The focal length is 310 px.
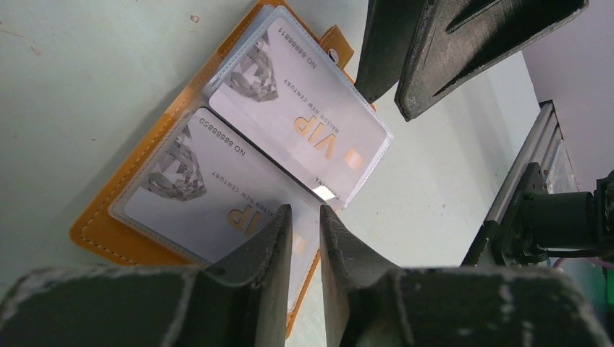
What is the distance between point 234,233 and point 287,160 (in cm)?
4.2

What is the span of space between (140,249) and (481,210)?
31.5cm

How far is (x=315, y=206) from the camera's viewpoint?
0.543ft

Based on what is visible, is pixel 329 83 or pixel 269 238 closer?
pixel 269 238

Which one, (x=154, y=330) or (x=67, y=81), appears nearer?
(x=154, y=330)

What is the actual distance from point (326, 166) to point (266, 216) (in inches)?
1.57

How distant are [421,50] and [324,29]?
99mm

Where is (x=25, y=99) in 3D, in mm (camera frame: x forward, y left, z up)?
(105, 96, 26)

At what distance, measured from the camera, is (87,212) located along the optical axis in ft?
0.36

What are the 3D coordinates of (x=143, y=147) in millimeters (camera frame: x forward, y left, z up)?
(122, 65, 11)

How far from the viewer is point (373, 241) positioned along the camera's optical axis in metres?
0.21

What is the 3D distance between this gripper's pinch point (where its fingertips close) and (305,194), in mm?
15

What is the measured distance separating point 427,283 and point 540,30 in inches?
5.76

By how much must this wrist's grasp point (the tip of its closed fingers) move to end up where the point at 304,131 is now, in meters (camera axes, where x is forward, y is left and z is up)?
(0.002, 0.001, 0.039)

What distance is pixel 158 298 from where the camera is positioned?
32 mm

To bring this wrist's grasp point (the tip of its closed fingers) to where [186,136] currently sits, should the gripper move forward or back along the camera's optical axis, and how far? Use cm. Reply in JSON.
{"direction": "back", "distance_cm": 2.2}

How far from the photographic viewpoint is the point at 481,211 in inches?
12.51

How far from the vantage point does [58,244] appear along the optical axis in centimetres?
10.5

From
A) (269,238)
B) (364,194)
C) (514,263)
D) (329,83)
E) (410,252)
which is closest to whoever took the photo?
(269,238)

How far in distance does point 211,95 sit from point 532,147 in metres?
0.48

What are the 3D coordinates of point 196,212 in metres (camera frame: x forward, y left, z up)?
(0.126, 0.046, -0.016)

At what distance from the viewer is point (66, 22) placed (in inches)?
4.54

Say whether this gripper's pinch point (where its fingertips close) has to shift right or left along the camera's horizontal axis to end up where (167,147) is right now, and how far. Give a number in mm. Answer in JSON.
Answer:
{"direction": "left", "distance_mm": 55}

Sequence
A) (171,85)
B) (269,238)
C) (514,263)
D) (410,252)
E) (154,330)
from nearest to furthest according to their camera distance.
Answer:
(154,330) → (269,238) → (171,85) → (410,252) → (514,263)

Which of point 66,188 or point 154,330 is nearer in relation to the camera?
point 154,330

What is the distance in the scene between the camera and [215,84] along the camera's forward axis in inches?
5.32

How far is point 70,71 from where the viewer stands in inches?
4.49
